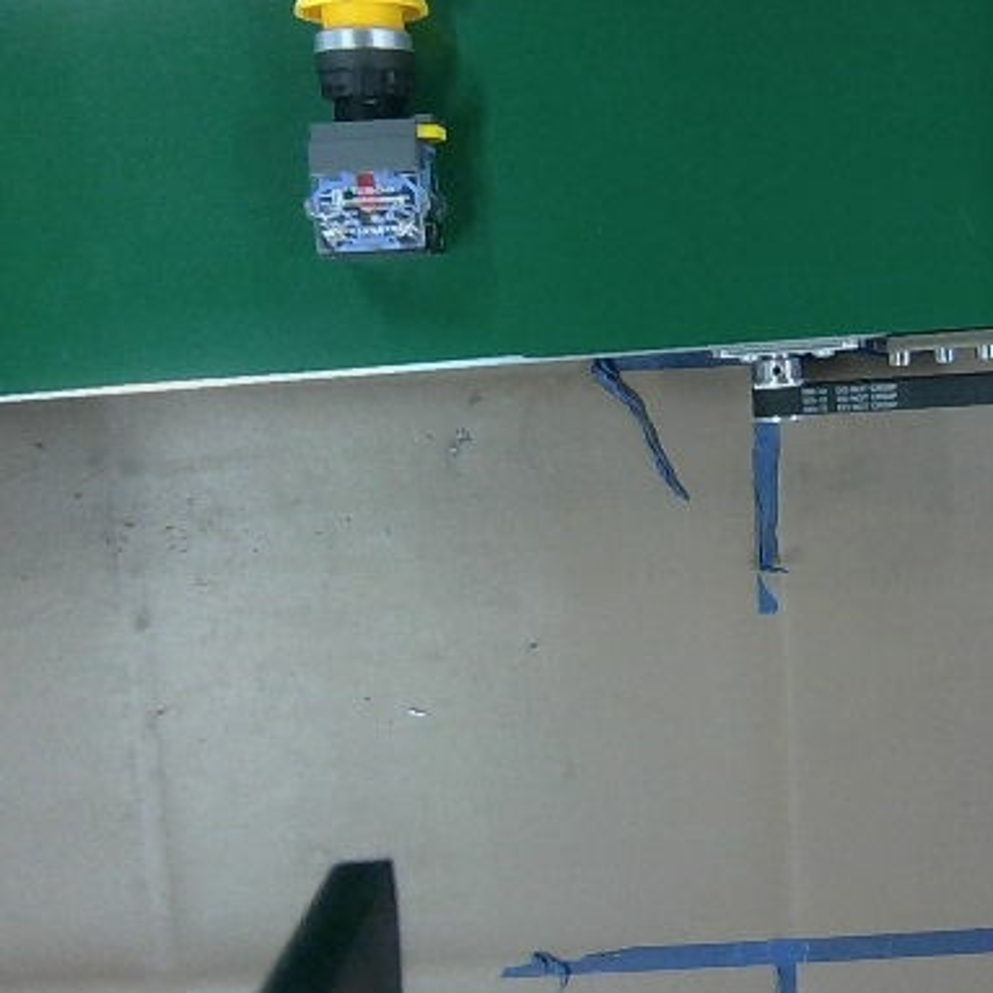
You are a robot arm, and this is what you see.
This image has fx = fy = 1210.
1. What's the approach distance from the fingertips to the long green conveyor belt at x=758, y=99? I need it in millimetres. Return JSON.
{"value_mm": 239}
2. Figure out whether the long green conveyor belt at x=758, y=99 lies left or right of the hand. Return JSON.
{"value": "right"}
